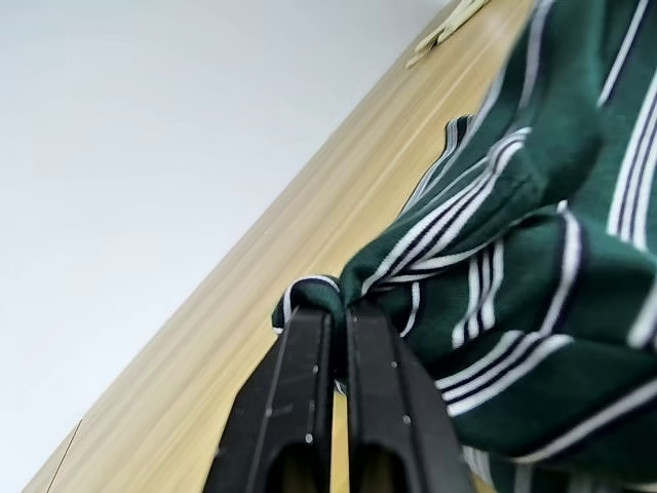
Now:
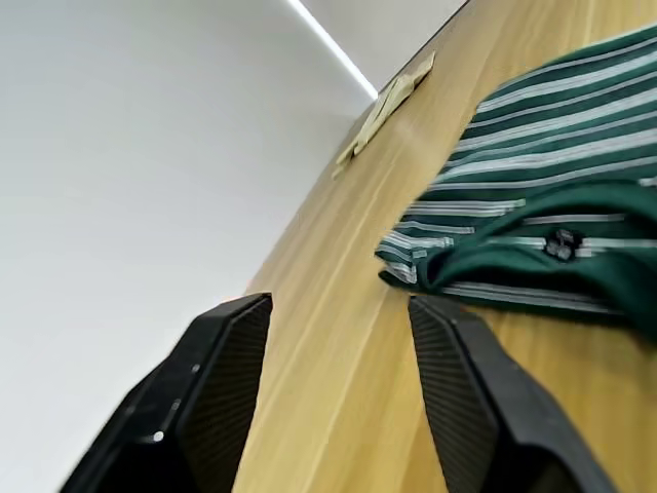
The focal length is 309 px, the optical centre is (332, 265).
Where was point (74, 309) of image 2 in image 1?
[158, 159]
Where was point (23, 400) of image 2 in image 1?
[115, 227]
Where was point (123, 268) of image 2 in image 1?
[199, 130]
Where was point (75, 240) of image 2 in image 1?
[160, 93]
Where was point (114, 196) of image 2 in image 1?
[195, 54]
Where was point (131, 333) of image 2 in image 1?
[203, 192]
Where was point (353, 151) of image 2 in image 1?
[437, 38]
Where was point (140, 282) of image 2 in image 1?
[212, 147]
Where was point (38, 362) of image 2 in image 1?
[128, 199]
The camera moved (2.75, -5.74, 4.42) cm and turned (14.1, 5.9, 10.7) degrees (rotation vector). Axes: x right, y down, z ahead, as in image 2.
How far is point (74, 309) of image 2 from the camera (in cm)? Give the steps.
In image 1: (158, 159)
Lens distortion: small
With the camera's turn undone = (158, 159) rotated by (-14.1, -5.9, -10.7) degrees = (111, 272)
Shift in x = 111 - 74 = 37 px
Pixels from centre = 111 - 332 = -221 px
Depth = (focal length * move right - pixels from centre * move ahead) / shift = (309 * 2.75 - (-221) * 4.42) / 37 = (849.75 - (-976.82)) / 37 = 1826.57 / 37 = 49.4 cm
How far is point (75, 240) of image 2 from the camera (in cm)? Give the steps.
In image 1: (160, 93)
Lens distortion: small
With the camera's turn undone = (160, 93) rotated by (-14.1, -5.9, -10.7) degrees = (111, 210)
Shift in x = 111 - 75 = 36 px
Pixels from centre = 111 - 332 = -221 px
Depth = (focal length * move right - pixels from centre * move ahead) / shift = (309 * 2.75 - (-221) * 4.42) / 36 = (849.75 - (-976.82)) / 36 = 1826.57 / 36 = 50.7 cm
